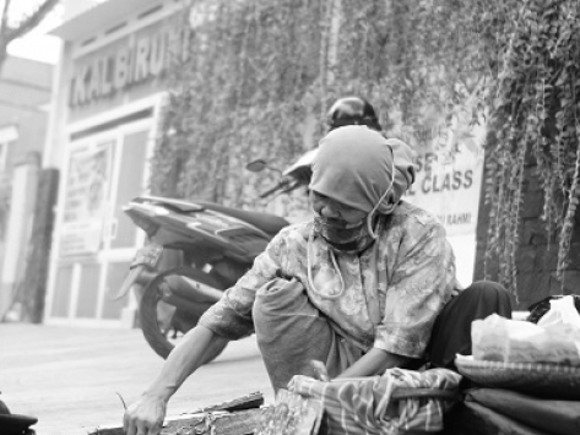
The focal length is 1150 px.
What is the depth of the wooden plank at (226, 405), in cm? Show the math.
Edges: (194, 412), (261, 392)
Real span ≈ 23.7 cm
Span in the image = √((261 - 194)² + (412 - 392)²) = 70 px
Distance from the camera = focal length · real span / span in the image = 1150 · 23.7 / 70 = 389.4 cm
